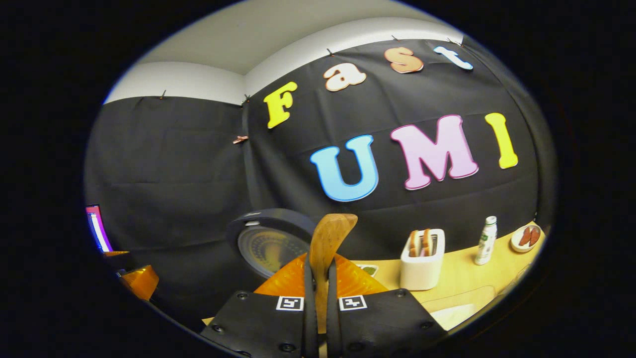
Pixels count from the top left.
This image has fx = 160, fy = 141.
closest to cam between pixel column 224, row 172 and the wooden spoon at column 328, row 243?
1) pixel column 224, row 172 2) the wooden spoon at column 328, row 243
Answer: 2
How much is the distance from the wooden spoon at column 328, row 243 to pixel column 246, row 116?
1) 195.6 cm 2) 126.2 cm
Answer: 2
How far is pixel column 206, row 239 to pixel column 360, row 206?
1) 168.9 cm 2) 96.2 cm 3) 54.8 cm 4) 31.2 cm
Answer: 2
Estimate the camera's range to pixel column 246, row 116.
1) 49.2 cm 2) 104.5 cm
Answer: 2
Is pixel column 224, row 162 less than 40 cm out from the lens?
1) Yes 2) No
Answer: 2
Tell me how far into the scene pixel column 206, row 239 sits, measured from the camera.
1) 77.4 cm 2) 368.6 cm 3) 168.9 cm
Answer: 1
Which of the two, pixel column 220, row 230 or pixel column 366, row 112, is further from the camera?
1) pixel column 220, row 230 2) pixel column 366, row 112
Answer: 1
